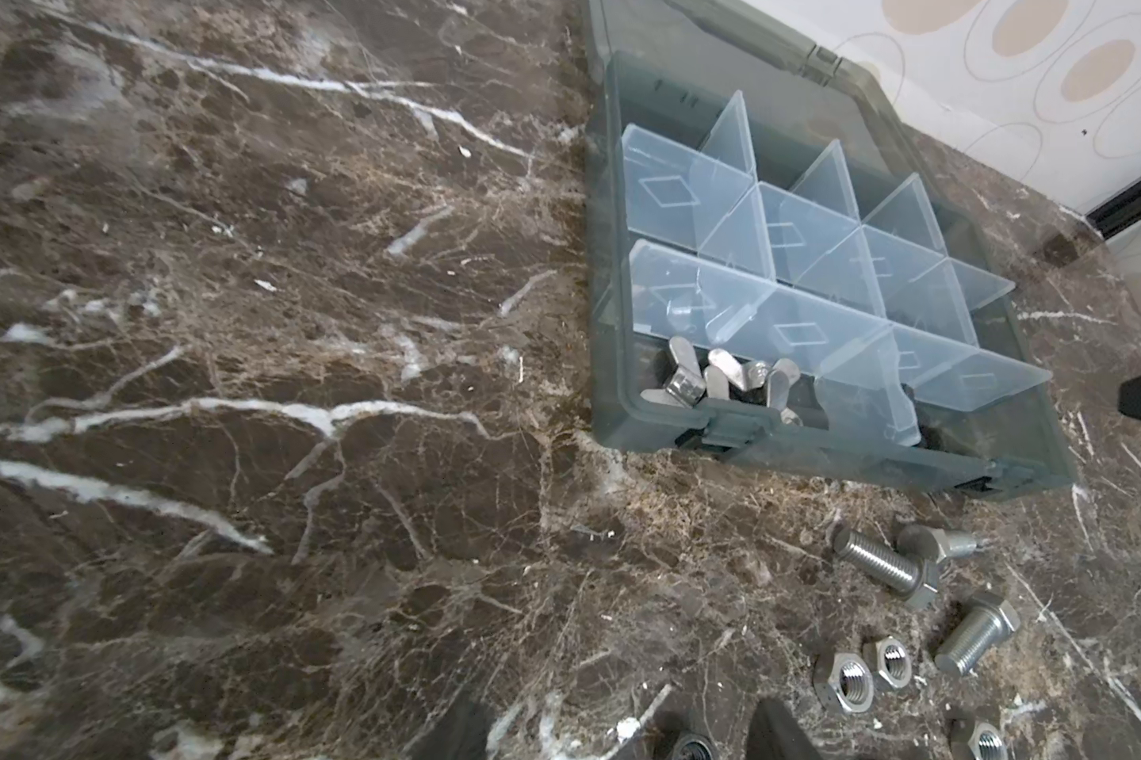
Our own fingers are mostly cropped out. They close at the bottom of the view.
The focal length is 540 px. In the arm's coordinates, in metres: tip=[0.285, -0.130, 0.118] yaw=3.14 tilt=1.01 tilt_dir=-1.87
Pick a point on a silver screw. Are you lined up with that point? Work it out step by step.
Silver screw: at (987, 626)
Where the gripper would land if lowered straight down: (480, 726)
Error right in the picture ≈ 0.259 m
Error up in the picture ≈ 0.043 m
Picture right, in the arm's axes = (cos(yaw), sin(yaw)) = (cos(3.14), sin(3.14)) = (-1.000, 0.002)
Picture up, in the arm's axes = (-sin(yaw), cos(yaw)) = (-0.002, -1.000)
Move = error right × picture right + error up × picture up = 0.259 × (-1.000, 0.002) + 0.043 × (-0.002, -1.000) = (-0.259, -0.042) m
Target = tip + move = (0.285, -0.130) + (-0.259, -0.042) = (0.026, -0.172) m
Distance to move = √((-0.259)² + (-0.042)²) = 0.262 m
Lined up (within 0.02 m)? 0.262 ≥ 0.02, so no
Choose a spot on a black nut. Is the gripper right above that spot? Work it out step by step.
Black nut: at (686, 752)
Where the gripper would land if lowered straight down: (480, 726)
Error right in the picture ≈ 0.078 m
Error up in the picture ≈ -0.009 m
Picture right, in the arm's axes = (cos(yaw), sin(yaw)) = (cos(3.14), sin(3.14)) = (-1.000, 0.002)
Picture up, in the arm's axes = (-sin(yaw), cos(yaw)) = (-0.002, -1.000)
Move = error right × picture right + error up × picture up = 0.078 × (-1.000, 0.002) + (-0.009) × (-0.002, -1.000) = (-0.078, 0.009) m
Target = tip + move = (0.285, -0.130) + (-0.078, 0.009) = (0.207, -0.121) m
Distance to move = √((-0.078)² + 0.009²) = 0.079 m
Lined up (within 0.02 m)? 0.079 ≥ 0.02, so no
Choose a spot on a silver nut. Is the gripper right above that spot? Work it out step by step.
Silver nut: at (844, 679)
Where the gripper would land if lowered straight down: (480, 726)
Error right in the picture ≈ 0.168 m
Error up in the picture ≈ 0.018 m
Picture right, in the arm's axes = (cos(yaw), sin(yaw)) = (cos(3.14), sin(3.14)) = (-1.000, 0.002)
Picture up, in the arm's axes = (-sin(yaw), cos(yaw)) = (-0.002, -1.000)
Move = error right × picture right + error up × picture up = 0.168 × (-1.000, 0.002) + 0.018 × (-0.002, -1.000) = (-0.168, -0.018) m
Target = tip + move = (0.285, -0.130) + (-0.168, -0.018) = (0.117, -0.148) m
Distance to move = √((-0.168)² + (-0.018)²) = 0.169 m
Lined up (within 0.02 m)? 0.169 ≥ 0.02, so no
